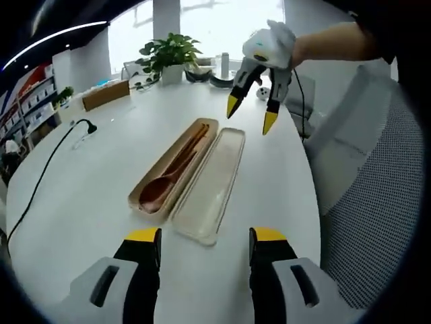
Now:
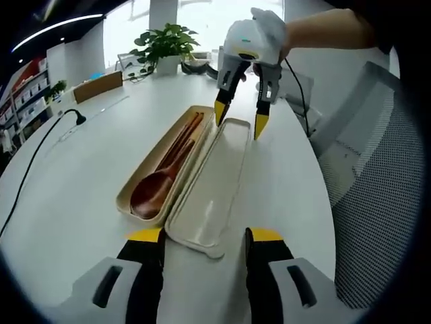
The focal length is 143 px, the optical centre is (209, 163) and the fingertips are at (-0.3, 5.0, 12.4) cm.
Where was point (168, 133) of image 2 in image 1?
[174, 143]
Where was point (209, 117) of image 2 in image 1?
[214, 129]
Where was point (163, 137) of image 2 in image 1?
[170, 147]
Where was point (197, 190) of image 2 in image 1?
[196, 191]
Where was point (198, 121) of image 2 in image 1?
[203, 132]
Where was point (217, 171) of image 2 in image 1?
[214, 176]
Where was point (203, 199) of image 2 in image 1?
[200, 199]
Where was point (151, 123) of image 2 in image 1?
[158, 133]
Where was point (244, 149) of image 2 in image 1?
[237, 156]
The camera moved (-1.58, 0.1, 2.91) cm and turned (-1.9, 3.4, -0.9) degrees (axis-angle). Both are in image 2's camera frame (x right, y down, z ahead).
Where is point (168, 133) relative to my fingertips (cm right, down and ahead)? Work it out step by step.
Match in image 1: (174, 143)
Lens distortion: small
Corrected for the turn = (174, 143) rotated by (1.9, -3.4, 0.9) degrees = (165, 137)
Parallax in y = 137 - 133 = 4 px, too small to triangulate
Estimated depth ~ 20.1 cm
Right of the camera ~ -6.1 cm
Down from the camera ~ -4.4 cm
From the fingertips = (right, down, depth) - fingertips = (-6.1, -4.4, 20.1) - (-0.3, 5.0, 12.4) = (-5.8, -9.4, 7.7) cm
If I closed now, would that point be between the fingertips? no
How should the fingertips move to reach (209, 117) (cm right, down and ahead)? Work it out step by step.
Match in image 1: (214, 129)
Lens distortion: small
Corrected for the turn = (214, 129) rotated by (1.9, -3.4, 0.9) degrees = (206, 124)
Parallax in y = 124 - 117 = 7 px, too small to triangulate
Estimated depth ~ 25.9 cm
Right of the camera ~ 0.0 cm
Down from the camera ~ -8.6 cm
From the fingertips = (right, down, depth) - fingertips = (0.0, -8.6, 25.9) - (-0.3, 5.0, 12.4) = (0.3, -13.6, 13.5) cm
If I closed now, would that point be between the fingertips? no
